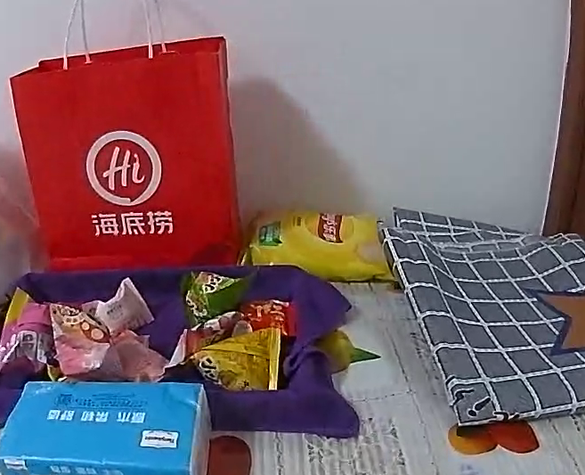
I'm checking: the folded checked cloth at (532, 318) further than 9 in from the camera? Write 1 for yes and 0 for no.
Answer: 1
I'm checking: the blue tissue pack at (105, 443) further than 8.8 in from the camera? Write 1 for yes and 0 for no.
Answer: 1
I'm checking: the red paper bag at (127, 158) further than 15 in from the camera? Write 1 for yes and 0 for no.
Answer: 1
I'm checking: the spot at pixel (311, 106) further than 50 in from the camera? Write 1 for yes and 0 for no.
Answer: 0
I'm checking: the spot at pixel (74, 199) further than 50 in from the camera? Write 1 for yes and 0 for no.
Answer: 0
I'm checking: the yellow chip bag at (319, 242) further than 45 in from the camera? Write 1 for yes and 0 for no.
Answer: 0
